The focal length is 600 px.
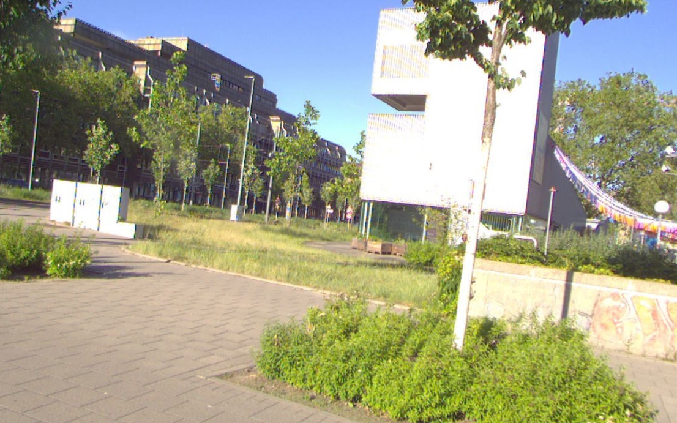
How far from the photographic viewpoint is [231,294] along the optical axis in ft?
28.6

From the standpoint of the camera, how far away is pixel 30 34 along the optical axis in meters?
8.64

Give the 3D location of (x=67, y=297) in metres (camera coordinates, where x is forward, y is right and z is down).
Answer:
(7.11, -3.29, 1.00)

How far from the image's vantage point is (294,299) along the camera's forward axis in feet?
29.4

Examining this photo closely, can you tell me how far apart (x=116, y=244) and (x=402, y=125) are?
23.0 meters

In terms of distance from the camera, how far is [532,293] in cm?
868

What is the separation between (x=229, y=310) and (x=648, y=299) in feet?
17.8

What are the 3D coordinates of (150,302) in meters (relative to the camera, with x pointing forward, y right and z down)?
(7.47, -2.38, 1.10)

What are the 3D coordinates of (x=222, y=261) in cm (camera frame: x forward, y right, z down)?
(1162, -227, 94)

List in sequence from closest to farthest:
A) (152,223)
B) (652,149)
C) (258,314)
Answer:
(258,314) → (152,223) → (652,149)

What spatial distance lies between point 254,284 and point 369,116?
88.6 feet

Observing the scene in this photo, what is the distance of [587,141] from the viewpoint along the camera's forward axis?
2814 inches

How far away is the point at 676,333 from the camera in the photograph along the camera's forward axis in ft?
25.9

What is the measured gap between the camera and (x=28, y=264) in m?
8.36

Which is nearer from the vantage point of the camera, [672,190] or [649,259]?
[649,259]

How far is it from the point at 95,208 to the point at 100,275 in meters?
10.4

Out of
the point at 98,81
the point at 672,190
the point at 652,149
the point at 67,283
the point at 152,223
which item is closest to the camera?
the point at 67,283

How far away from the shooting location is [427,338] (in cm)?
603

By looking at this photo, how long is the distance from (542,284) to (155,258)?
7.35 m

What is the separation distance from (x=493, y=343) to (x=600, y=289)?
3117 mm

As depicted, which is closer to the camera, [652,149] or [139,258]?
[139,258]

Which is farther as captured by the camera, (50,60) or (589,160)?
(589,160)

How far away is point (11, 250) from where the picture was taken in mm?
8179
